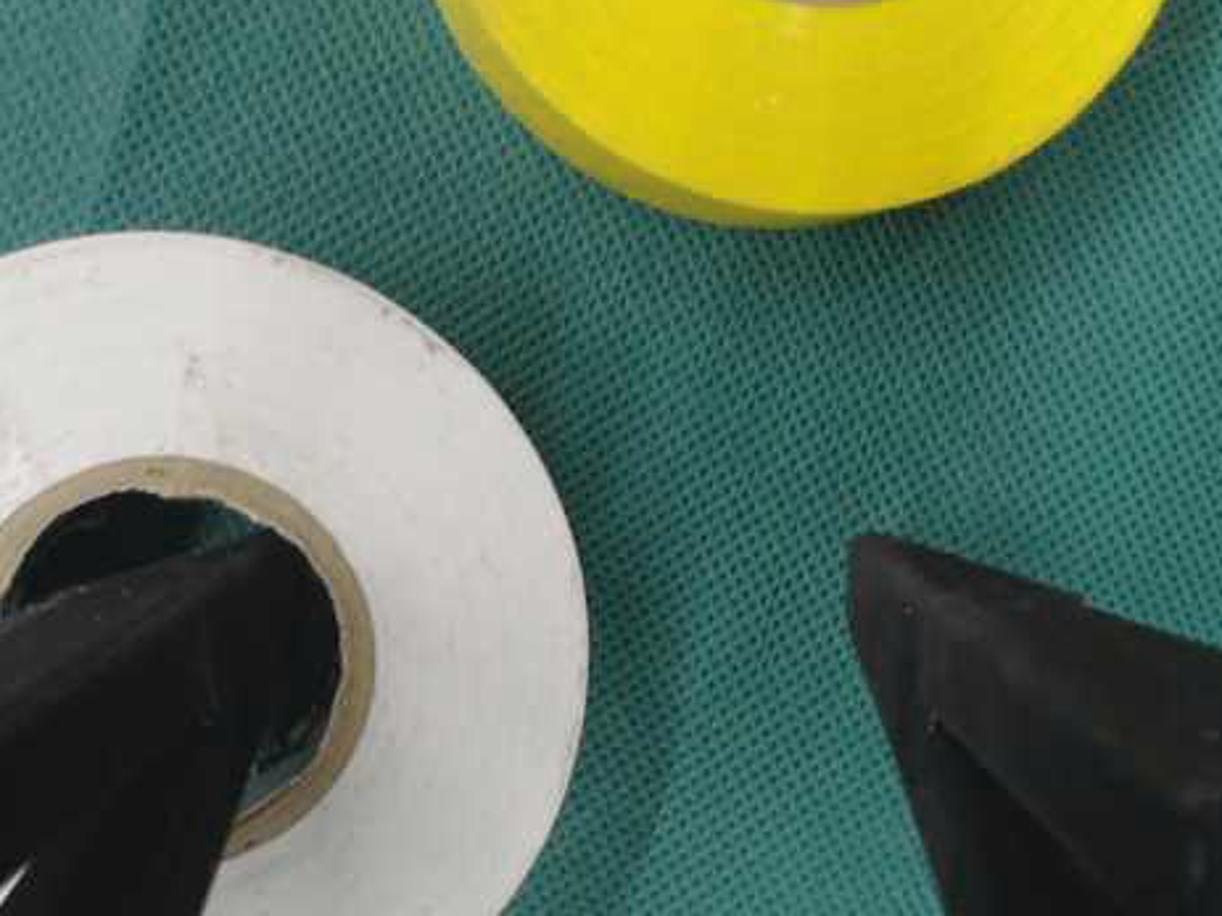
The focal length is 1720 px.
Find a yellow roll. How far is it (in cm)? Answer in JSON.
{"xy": [735, 85], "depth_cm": 15.6}
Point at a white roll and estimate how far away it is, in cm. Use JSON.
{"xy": [138, 360], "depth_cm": 15.2}
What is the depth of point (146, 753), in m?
0.122
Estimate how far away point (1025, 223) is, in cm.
17.8
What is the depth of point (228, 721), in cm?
14.1
